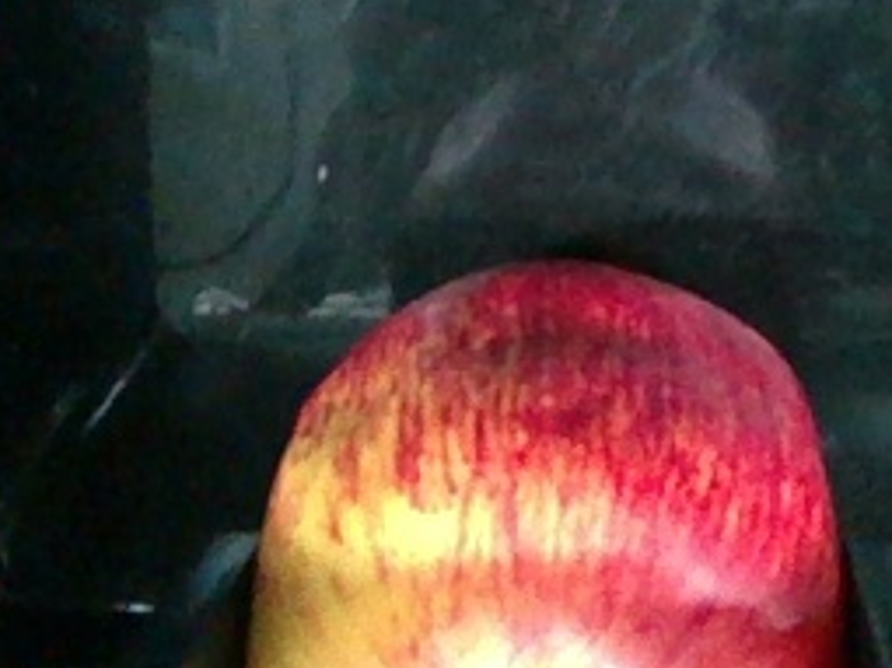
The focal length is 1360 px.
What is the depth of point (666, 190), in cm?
18.7
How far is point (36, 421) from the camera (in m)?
0.207
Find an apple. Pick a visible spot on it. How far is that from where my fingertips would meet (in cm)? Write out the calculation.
Where the fingertips would meet: at (555, 660), depth ≈ 16.4 cm
Apple: at (547, 648), depth ≈ 12.9 cm
Ahead = object depth − fingertip depth = 12.9 − 16.4 = -3.5 cm
Right of the fingertips ≈ 0.1 cm
Down from the fingertips ≈ -1.4 cm
Distance = √(ahead² + right² + down²) = √((-3.5)² + 0.1² + (-1.4)²) = 3.8 cm
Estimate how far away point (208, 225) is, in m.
0.193
